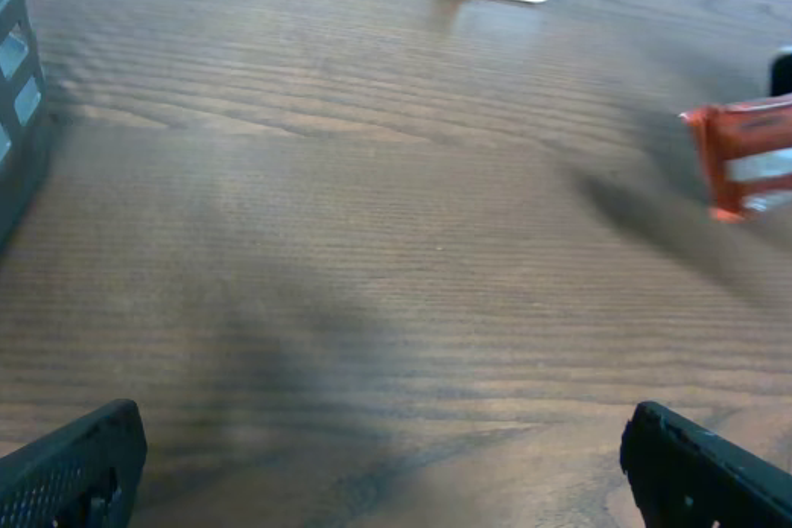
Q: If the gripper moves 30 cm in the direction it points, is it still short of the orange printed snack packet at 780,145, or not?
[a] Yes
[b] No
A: b
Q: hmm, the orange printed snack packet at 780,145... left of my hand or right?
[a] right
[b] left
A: a
